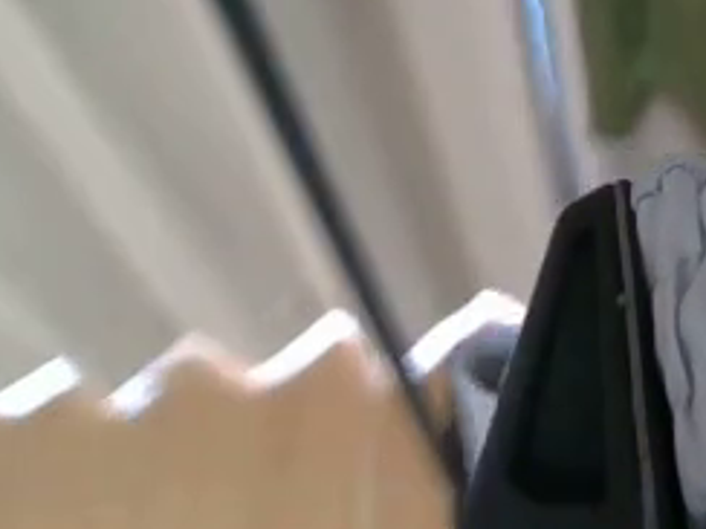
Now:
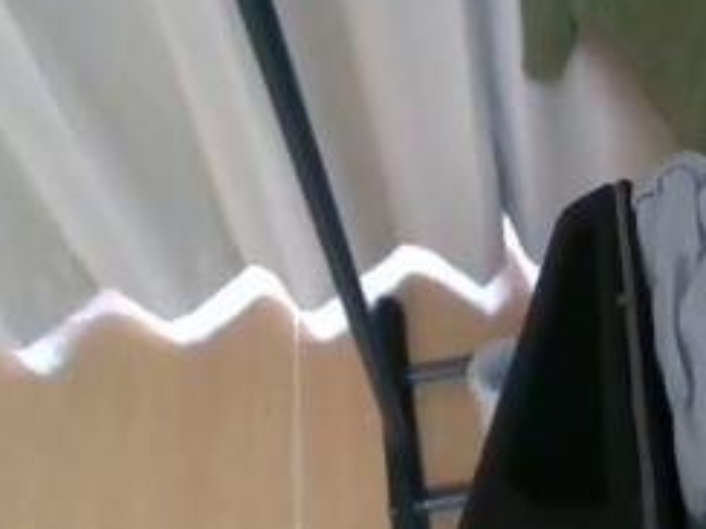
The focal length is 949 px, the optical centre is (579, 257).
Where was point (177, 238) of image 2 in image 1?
[252, 283]
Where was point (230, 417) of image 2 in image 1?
[303, 468]
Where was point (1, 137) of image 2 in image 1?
[80, 189]
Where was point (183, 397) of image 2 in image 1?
[260, 444]
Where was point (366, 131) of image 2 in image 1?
[436, 182]
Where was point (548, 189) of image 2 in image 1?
hidden
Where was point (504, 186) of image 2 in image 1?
hidden
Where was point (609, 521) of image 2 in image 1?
on the gripper
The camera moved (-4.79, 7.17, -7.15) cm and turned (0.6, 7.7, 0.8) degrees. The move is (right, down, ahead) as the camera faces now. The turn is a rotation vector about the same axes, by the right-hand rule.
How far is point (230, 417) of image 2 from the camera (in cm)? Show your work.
Same point in image 1: (303, 468)
Lens distortion: small
With the camera's turn undone = (303, 468) rotated by (-0.6, -7.7, -0.8) degrees = (161, 494)
Shift in y = 494 - 417 = 77 px
Pixels from centre = 494 - 257 = 237 px
Depth = (focal length * move down - pixels from centre * move ahead) / shift = (949 * 7.17 - 237 * (-7.15)) / 77 = (6804.33 - (-1694.55)) / 77 = 8498.88 / 77 = 110.4 cm
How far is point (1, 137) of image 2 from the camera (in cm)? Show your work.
Same point in image 1: (80, 189)
Lens distortion: small
With the camera's turn undone = (80, 189) rotated by (-0.6, -7.7, -0.8) degrees = (-97, 202)
Shift in x = -97 - 1 = -98 px
Pixels from centre = -97 - 579 = -676 px
Depth = (focal length * move right - pixels from centre * move ahead) / shift = (949 * (-4.79) - (-676) * (-7.15)) / (-98) = (-4545.71 - 4833.4) / (-98) = -9379.11 / (-98) = 95.7 cm
